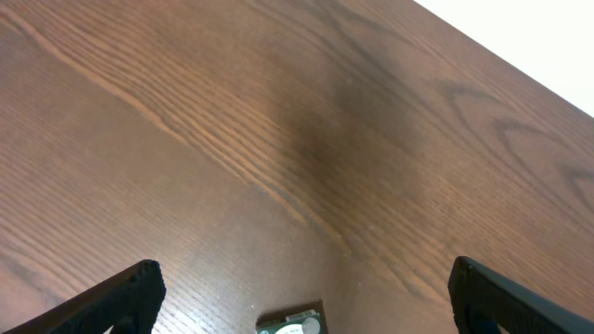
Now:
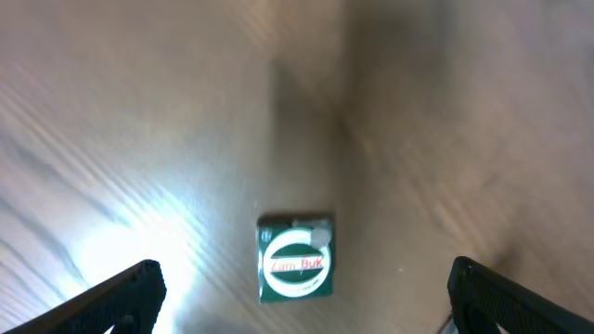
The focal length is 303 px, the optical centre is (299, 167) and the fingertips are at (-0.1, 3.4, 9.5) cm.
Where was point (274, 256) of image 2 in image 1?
out of view
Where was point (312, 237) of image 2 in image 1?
[303, 329]
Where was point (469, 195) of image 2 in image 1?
[436, 259]
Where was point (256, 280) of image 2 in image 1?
out of view
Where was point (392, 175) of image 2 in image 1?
[363, 257]
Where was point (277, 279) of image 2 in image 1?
out of view
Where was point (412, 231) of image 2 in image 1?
[394, 304]
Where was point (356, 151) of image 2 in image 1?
[329, 243]
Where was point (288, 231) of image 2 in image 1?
[282, 327]
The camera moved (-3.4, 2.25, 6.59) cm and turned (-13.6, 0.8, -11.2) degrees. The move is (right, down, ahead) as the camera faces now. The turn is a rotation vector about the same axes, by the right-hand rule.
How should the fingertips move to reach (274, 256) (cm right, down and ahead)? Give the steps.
Same point in image 1: out of view, so can't triangulate
Estimated depth ≈ 24.7 cm
Right of the camera = (x − centre x) × depth ÷ focal length = (274 − 299) × 24.7 ÷ 303 = -2.0 cm
Down from the camera = (y − centre y) × depth ÷ focal length = (256 − 167) × 24.7 ÷ 303 = 7.3 cm
Offset = (right, down, depth) − fingertips = (-2.0, 7.3, 24.7) − (-0.1, 3.4, 9.5) = (-1.9, 3.9, 15.2) cm
Between the fingers? no
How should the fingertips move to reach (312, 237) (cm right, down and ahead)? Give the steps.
Same point in image 1: (303, 329)
Lens distortion: small
Without the rotation = (303, 329) rotated by (13.6, -0.8, 11.2) degrees = (276, 244)
Parallax in x = 276 − 312 = -36 px
Pixels from centre = 276 − 299 = -23 px
Depth = (focal length × move right − pixels from centre × move ahead) ÷ parallax = (303 × (-3.4) − (-23) × 6.59) ÷ (-36) = (-1030.2 − (-151.57)) ÷ (-36) = -878.63 ÷ (-36) = 24.4 cm
Right of the camera = (x − centre x) × depth ÷ focal length = (312 − 299) × 24.4 ÷ 303 = 1.0 cm
Down from the camera = (y − centre y) × depth ÷ focal length = (237 − 167) × 24.4 ÷ 303 = 5.6 cm
Offset = (right, down, depth) − fingertips = (1.0, 5.6, 24.4) − (-0.1, 3.4, 9.5) = (1.1, 2.2, 14.9) cm
Between the fingers? no
